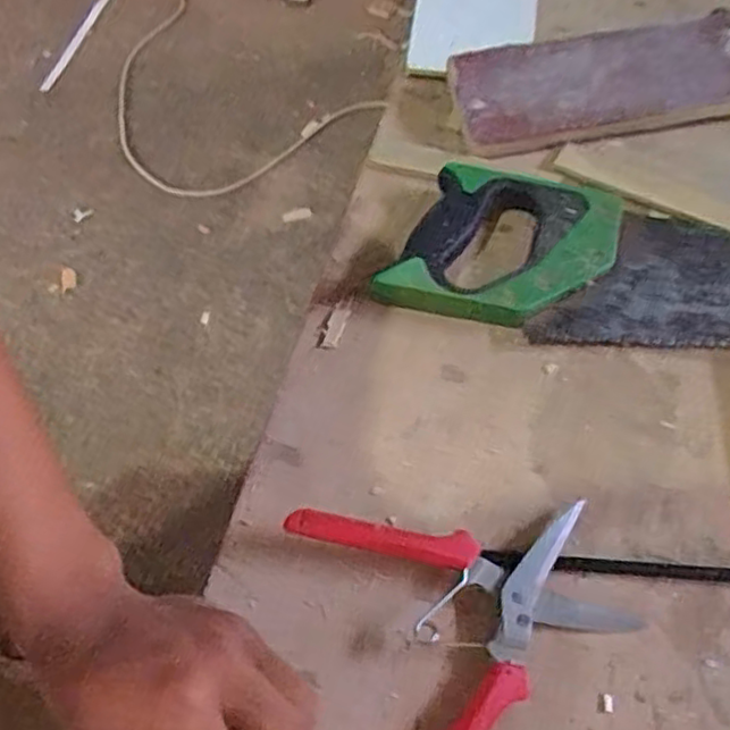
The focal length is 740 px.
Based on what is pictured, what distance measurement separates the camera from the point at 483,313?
0.462 meters

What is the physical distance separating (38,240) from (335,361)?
1283 mm

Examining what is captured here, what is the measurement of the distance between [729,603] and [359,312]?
0.261 metres

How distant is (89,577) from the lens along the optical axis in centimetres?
34.1

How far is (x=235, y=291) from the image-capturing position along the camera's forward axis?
1.441 m

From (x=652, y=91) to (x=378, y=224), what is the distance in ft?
0.716

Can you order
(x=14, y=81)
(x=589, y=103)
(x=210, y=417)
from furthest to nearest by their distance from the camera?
(x=14, y=81), (x=210, y=417), (x=589, y=103)

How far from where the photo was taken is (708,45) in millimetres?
548

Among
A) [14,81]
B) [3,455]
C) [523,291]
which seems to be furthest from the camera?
[14,81]

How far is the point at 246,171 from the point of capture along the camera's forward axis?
1611 millimetres

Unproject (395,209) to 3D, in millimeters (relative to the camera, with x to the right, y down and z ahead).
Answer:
(21, -108, 517)

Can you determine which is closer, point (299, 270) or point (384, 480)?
point (384, 480)

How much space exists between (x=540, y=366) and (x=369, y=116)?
4.292 ft

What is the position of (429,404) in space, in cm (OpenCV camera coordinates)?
(3.9, 2.4, 44.0)

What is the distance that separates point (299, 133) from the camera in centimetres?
167.5

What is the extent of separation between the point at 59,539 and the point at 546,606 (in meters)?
0.242

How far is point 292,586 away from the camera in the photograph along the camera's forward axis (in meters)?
0.384

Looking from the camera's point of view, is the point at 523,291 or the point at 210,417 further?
the point at 210,417

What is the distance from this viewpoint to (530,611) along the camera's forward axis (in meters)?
0.368

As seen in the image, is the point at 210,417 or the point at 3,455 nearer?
the point at 3,455

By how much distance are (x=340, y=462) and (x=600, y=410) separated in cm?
15.5

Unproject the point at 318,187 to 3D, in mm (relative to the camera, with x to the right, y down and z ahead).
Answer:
(-99, -373, 1560)

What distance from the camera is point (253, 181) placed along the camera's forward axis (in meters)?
1.571
